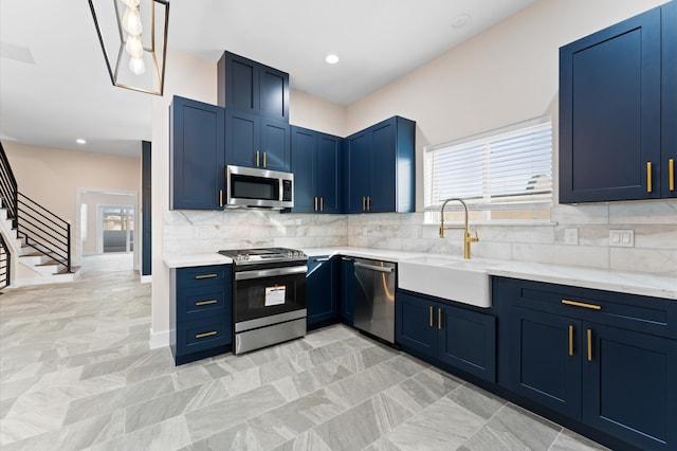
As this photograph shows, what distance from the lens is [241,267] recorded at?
265 centimetres

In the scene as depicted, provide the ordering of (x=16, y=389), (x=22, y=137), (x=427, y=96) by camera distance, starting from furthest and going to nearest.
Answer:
(x=22, y=137) > (x=427, y=96) > (x=16, y=389)

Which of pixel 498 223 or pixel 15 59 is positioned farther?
pixel 15 59

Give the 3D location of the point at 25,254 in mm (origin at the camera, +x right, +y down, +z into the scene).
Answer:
(-6345, 590, 5812)

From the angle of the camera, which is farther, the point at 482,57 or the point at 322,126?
the point at 322,126

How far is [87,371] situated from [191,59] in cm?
313

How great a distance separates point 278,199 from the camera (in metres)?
3.27

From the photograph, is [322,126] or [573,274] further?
[322,126]

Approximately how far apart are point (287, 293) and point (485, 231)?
2.02 meters

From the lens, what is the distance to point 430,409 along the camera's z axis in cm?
191

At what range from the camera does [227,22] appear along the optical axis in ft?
8.57

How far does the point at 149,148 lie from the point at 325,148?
511cm

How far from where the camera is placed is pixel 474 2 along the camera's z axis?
7.73ft

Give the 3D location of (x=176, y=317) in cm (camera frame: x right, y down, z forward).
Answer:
(-138, 78, 243)

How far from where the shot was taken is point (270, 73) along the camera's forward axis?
10.9ft

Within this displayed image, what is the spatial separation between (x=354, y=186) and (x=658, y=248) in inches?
108

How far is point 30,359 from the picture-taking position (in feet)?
8.52

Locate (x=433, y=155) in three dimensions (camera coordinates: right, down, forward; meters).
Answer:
(1.07, -0.80, 3.24)

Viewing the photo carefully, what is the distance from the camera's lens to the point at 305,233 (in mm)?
3941

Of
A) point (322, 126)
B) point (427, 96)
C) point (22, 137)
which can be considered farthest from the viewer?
point (22, 137)

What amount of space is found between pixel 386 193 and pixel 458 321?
161cm

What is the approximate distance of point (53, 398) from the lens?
2.02 metres

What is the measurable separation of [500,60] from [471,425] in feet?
9.52
